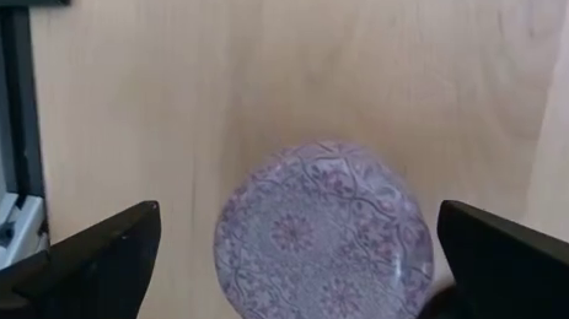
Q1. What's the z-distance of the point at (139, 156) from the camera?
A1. About 15.4 cm.

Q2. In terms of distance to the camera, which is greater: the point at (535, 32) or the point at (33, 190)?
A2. The point at (33, 190).

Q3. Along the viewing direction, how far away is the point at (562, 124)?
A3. About 13.0 cm.

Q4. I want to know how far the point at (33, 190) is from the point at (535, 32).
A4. About 19.7 cm.

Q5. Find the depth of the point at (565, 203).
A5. About 13.6 cm.

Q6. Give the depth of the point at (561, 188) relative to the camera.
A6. About 13.5 cm.

